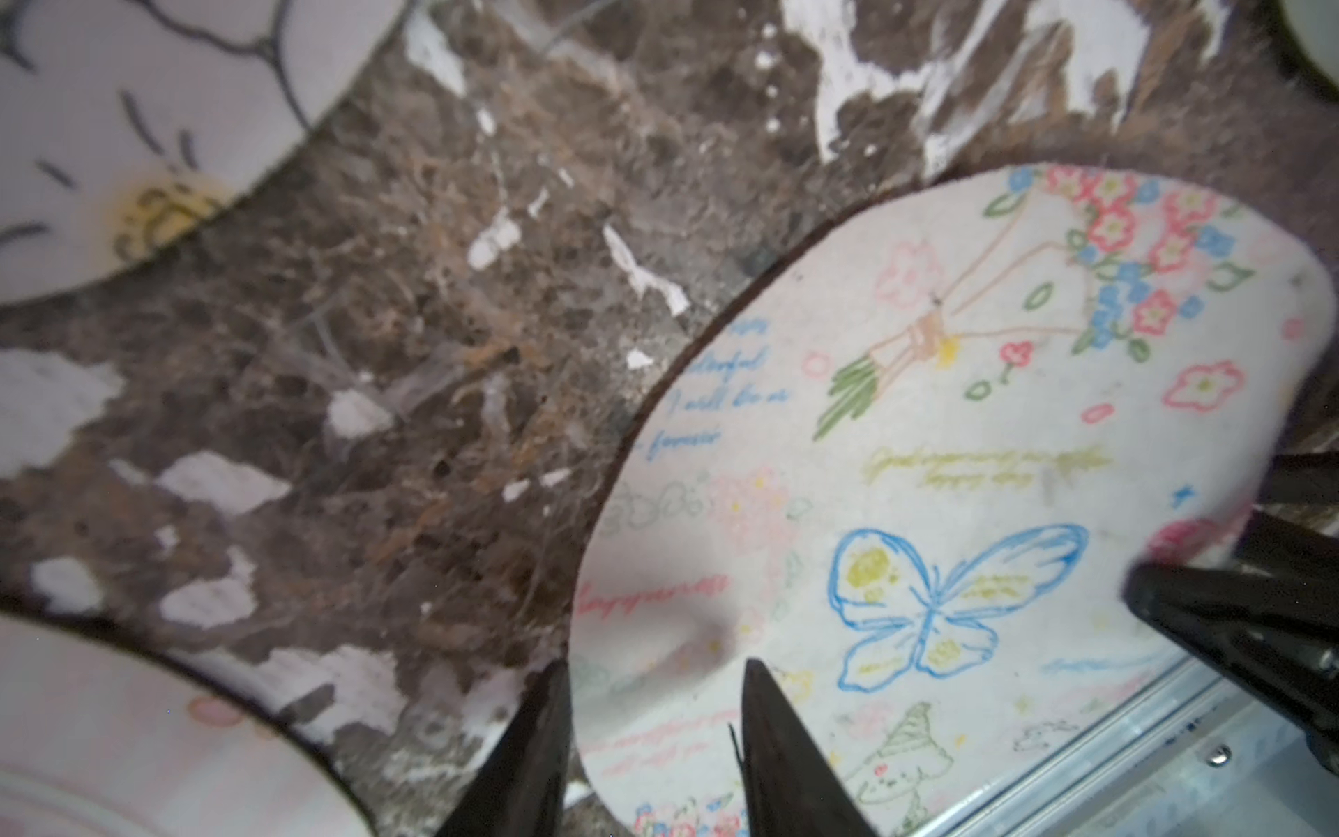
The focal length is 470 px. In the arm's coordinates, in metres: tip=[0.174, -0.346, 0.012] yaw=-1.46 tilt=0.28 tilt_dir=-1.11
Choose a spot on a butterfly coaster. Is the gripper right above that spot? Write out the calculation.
Butterfly coaster: at (941, 471)
Going straight down, the gripper lands at: (655, 668)
Error right in the image ≈ 0.060 m
Error up in the image ≈ 0.037 m
Image right, in the arm's axes = (cos(yaw), sin(yaw)) = (cos(-1.46), sin(-1.46)) = (0.111, -0.994)
Image up, in the arm's axes = (-sin(yaw), cos(yaw)) = (0.994, 0.111)
Move = error right × image right + error up × image up = 0.060 × (0.111, -0.994) + 0.037 × (0.994, 0.111) = (0.043, -0.056) m
Target = tip + move = (0.174, -0.346) + (0.043, -0.056) = (0.217, -0.402) m
Distance to move = √(0.043² + (-0.056)²) = 0.071 m
Lined up (within 0.02 m)? 0.071 ≥ 0.02, so no
